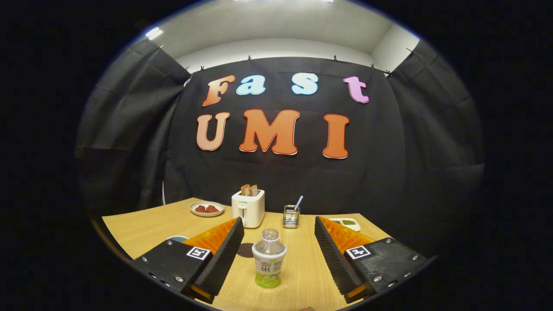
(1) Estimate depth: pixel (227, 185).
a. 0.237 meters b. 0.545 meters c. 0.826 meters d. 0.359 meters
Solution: c.
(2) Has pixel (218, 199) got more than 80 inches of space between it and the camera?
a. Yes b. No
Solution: b.
